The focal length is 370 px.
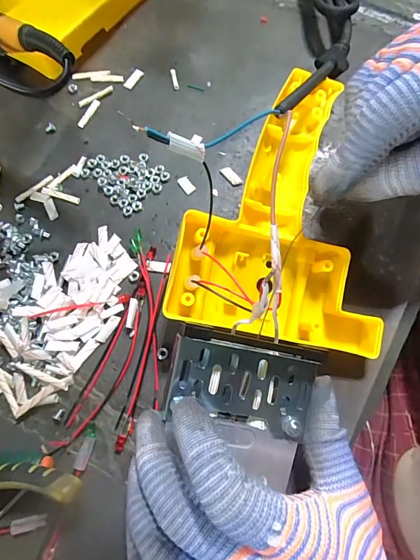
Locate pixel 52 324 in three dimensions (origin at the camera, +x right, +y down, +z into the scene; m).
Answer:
(-0.101, 0.029, 0.235)

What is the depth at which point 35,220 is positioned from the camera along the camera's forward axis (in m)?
0.27

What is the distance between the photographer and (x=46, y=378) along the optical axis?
22.9 cm

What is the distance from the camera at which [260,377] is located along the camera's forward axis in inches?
7.71

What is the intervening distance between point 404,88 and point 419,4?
0.24 meters

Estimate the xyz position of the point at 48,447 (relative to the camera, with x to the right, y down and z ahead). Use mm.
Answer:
(-99, 104, 226)

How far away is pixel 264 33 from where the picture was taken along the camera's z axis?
306mm

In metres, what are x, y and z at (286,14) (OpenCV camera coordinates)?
(0.065, -0.229, 0.314)

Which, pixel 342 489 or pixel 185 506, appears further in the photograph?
pixel 342 489

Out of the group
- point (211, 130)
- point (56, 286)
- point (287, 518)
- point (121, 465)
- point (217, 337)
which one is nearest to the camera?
point (287, 518)

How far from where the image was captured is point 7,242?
0.857 feet

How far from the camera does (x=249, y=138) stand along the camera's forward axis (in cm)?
27.8

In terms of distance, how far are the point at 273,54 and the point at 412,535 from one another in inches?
15.96

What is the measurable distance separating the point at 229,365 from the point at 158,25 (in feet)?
0.98

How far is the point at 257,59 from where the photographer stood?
0.30 m

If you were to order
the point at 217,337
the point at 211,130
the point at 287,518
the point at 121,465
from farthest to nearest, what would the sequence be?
the point at 211,130 > the point at 121,465 > the point at 217,337 > the point at 287,518

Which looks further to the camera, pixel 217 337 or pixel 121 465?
pixel 121 465

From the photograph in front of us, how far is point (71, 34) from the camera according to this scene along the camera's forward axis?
29.4 centimetres

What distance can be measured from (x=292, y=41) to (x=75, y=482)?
13.80 inches

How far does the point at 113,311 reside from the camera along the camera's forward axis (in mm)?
242

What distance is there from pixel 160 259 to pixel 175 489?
0.14 meters

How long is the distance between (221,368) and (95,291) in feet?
0.34

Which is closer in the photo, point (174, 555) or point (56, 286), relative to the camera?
point (174, 555)
